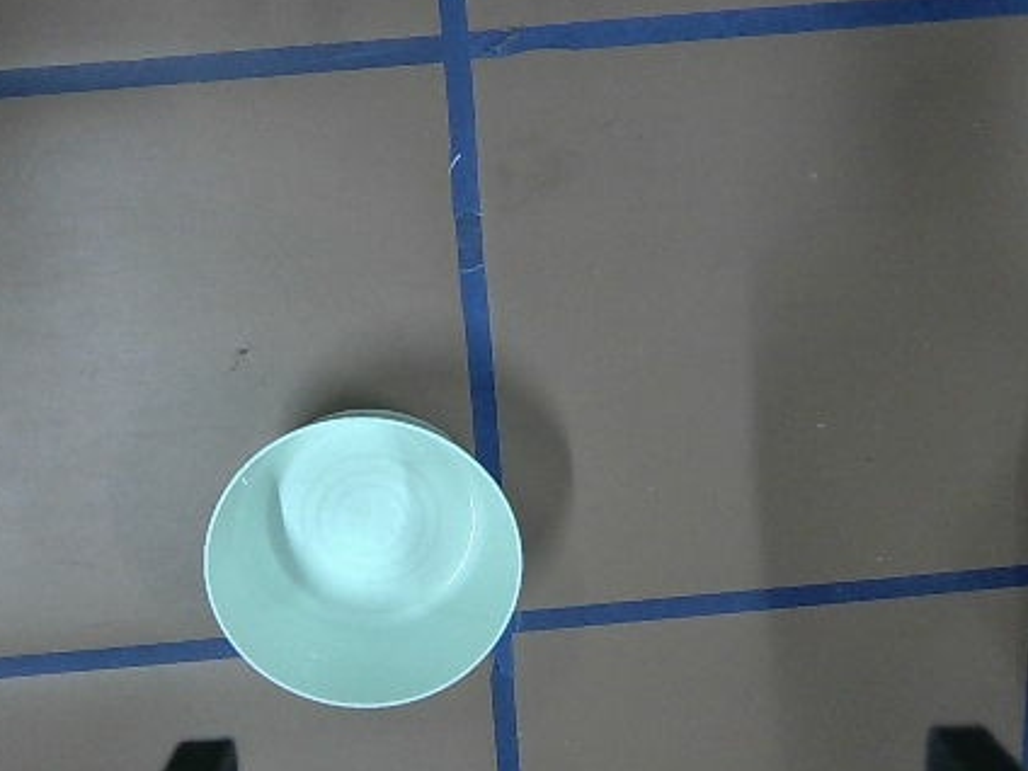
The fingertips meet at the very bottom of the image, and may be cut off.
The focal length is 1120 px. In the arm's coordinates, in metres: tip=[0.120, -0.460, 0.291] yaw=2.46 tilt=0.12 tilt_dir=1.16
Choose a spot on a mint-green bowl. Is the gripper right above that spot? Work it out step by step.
Mint-green bowl: pixel (360, 561)
Spot straight below the gripper: (501, 347)
Error right in the image ≈ -0.060 m
Error up in the image ≈ -0.090 m
Image right, in the arm's axes = (cos(yaw), sin(yaw)) = (cos(2.46), sin(2.46)) = (-0.777, 0.630)
Image up, in the arm's axes = (-sin(yaw), cos(yaw)) = (-0.630, -0.777)
Move = error right * image right + error up * image up = -0.060 * (-0.777, 0.630) + (-0.090) * (-0.630, -0.777) = (0.103, 0.032) m
Target = tip + move = (0.120, -0.460) + (0.103, 0.032) = (0.223, -0.428) m
Distance to move = sqrt(0.103^2 + 0.032^2) = 0.108 m
Lined up (within 0.02 m)? 0.108 >= 0.02, so no
